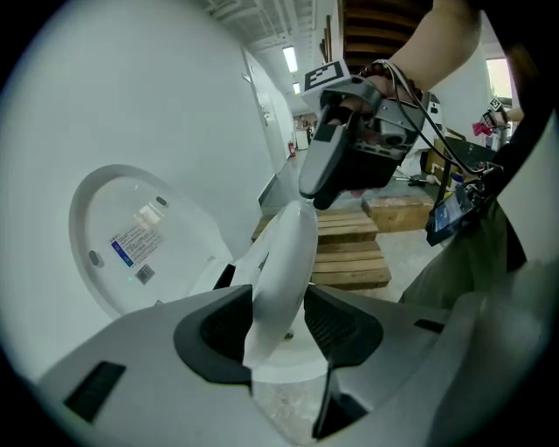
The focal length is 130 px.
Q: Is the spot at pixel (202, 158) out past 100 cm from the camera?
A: No.
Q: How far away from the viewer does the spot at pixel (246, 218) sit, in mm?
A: About 1076 mm.
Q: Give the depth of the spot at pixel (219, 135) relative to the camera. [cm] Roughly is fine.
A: About 78 cm.
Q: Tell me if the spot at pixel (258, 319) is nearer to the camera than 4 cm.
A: No.
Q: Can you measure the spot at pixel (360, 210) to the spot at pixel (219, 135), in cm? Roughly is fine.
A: About 126 cm.
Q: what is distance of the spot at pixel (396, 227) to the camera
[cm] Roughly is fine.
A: About 98 cm.
